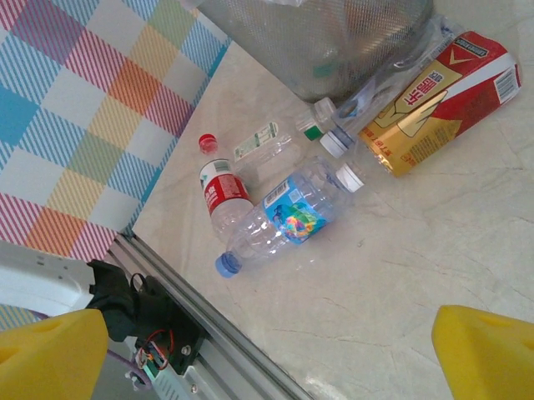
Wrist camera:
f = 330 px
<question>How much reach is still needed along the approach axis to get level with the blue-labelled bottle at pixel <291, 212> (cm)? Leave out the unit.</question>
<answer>24.4</answer>
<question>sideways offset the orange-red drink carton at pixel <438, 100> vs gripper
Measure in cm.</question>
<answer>right by 15.6</answer>
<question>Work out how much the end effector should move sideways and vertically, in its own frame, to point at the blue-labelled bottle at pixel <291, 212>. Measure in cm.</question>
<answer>right by 2.8 and down by 9.4</answer>
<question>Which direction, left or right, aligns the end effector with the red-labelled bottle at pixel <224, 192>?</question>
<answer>left</answer>
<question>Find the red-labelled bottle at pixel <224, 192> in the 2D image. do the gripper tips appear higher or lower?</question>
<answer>lower</answer>
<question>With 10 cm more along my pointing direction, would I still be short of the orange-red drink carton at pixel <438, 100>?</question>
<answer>yep</answer>
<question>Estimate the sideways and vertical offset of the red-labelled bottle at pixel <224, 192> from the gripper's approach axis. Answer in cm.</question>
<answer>left by 5.7 and down by 11.7</answer>
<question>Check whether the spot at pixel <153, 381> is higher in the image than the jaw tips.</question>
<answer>nope</answer>
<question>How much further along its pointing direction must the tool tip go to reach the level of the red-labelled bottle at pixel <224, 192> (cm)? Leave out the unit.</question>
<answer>34.6</answer>
